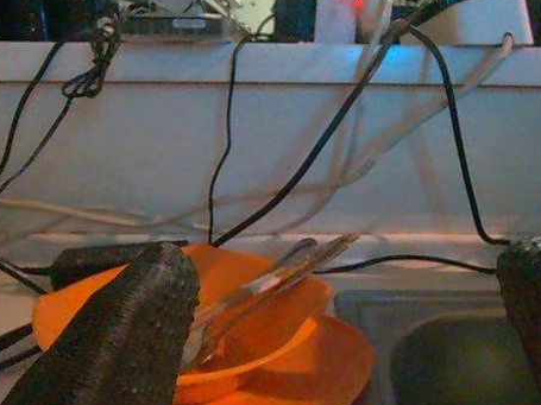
Query: Tell me how far into the scene the orange plate located at [281, 404] sits, measured from the camera. Answer in a sentence.
Result: Looking through the camera, the orange plate located at [281, 404] is about 31 cm away.
Query: how far is it the spot at pixel [446, 42] to the orange bowl located at [246, 333]
Answer in a sentence.
Result: In the real scene, the spot at pixel [446, 42] and the orange bowl located at [246, 333] are separated by 32 cm, point to point.
Query: The spot at pixel [480, 95] and the orange bowl located at [246, 333]: which one is nearer to the camera? Answer in a sentence.
Result: In this photo, of the spot at pixel [480, 95] and the orange bowl located at [246, 333], the one closer to the camera is the orange bowl located at [246, 333].
Query: Estimate depth: the spot at pixel [43, 280]. Answer in a sentence.
Result: The camera is separated from the spot at pixel [43, 280] by 49 cm.
Query: Distance from camera to the spot at pixel [75, 214]: does it exceed 30 cm?
Result: yes
Query: I need to know which of the spot at pixel [244, 387] and the spot at pixel [535, 204] is farther from the camera. Answer in a sentence.
Result: In this photo, of the spot at pixel [244, 387] and the spot at pixel [535, 204], the more distant one is the spot at pixel [535, 204].
Query: How far off is the spot at pixel [222, 364] from whoever took this picture? Answer in a sentence.
Result: The z-distance from the camera to the spot at pixel [222, 364] is 34 cm.
Query: how far away is the spot at pixel [446, 42] from the camera in this shot
Answer in a sentence.
Result: Seen from the camera, the spot at pixel [446, 42] lies at a depth of 44 cm.
